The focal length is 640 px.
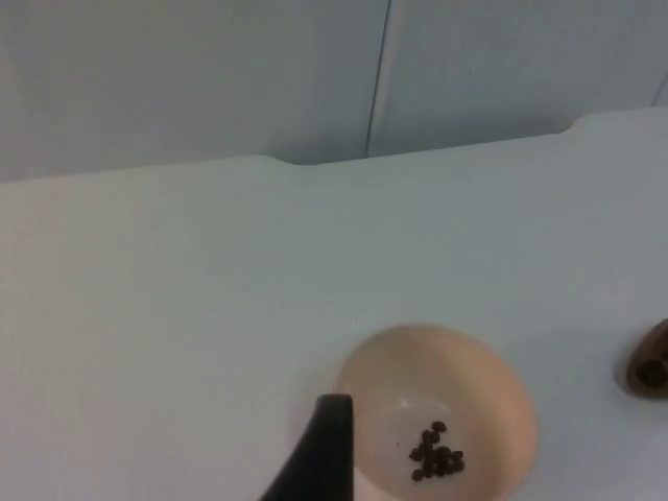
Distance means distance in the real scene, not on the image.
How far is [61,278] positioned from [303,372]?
235 mm

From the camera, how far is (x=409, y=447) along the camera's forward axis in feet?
1.632

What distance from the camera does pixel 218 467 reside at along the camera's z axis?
475 millimetres

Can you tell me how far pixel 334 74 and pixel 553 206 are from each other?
0.278 meters

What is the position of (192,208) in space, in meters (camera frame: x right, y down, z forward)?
(-0.147, -0.054, 0.649)

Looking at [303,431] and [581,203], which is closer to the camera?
[303,431]

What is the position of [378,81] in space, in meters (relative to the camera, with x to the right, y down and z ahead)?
(0.043, -0.192, 0.683)

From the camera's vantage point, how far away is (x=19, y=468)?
459 mm

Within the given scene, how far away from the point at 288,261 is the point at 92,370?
19.9 centimetres

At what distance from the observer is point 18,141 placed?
60.9cm

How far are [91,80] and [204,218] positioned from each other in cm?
16.0

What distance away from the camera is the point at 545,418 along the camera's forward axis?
53.0 cm

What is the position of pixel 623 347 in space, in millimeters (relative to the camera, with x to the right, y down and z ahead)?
(259, 77, 587)

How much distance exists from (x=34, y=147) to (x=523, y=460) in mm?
517

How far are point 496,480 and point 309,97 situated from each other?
0.416 meters

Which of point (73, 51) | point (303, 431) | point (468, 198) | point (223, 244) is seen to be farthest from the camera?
point (468, 198)

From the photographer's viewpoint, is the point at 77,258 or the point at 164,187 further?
the point at 164,187

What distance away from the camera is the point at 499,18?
0.667 meters

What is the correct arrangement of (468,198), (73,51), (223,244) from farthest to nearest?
(468,198) > (223,244) > (73,51)

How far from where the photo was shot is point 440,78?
70.7cm

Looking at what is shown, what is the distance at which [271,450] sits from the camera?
487 millimetres

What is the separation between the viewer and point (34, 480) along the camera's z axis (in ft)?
1.492

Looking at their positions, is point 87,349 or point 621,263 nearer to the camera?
point 87,349
